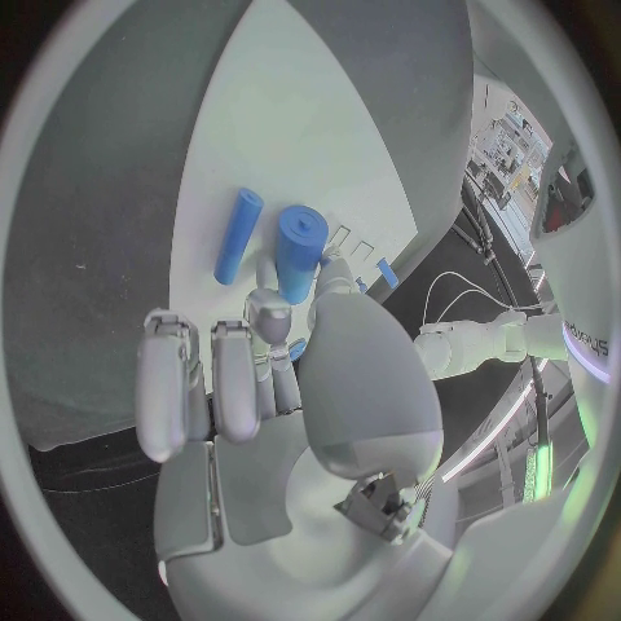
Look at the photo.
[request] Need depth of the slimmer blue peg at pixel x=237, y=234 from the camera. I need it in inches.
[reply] 3.5 in
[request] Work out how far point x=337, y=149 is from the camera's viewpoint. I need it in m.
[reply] 0.097 m
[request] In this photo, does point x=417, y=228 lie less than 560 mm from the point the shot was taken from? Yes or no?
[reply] Yes
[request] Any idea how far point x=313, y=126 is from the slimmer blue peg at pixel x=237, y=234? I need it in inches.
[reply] 2.6 in
